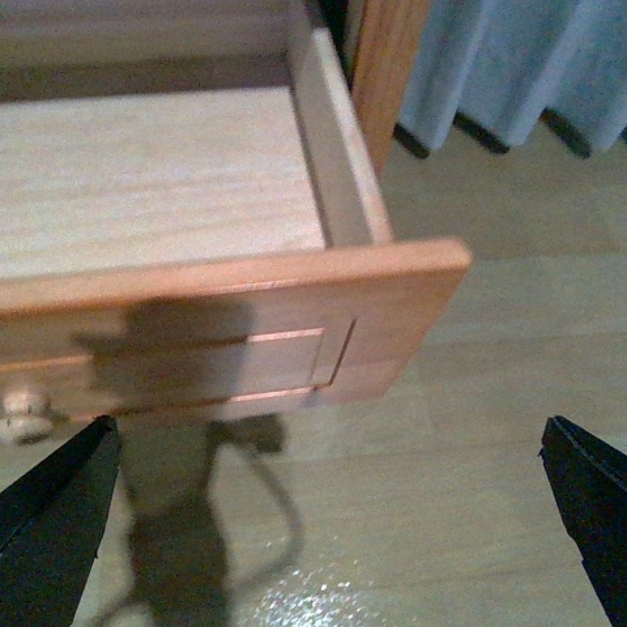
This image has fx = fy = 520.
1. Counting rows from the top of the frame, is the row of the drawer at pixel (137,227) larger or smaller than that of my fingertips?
smaller
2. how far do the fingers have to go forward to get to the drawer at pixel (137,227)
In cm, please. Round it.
24 centimetres
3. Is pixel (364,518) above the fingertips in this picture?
no
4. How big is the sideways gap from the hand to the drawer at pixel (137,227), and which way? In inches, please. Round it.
4 inches to the left
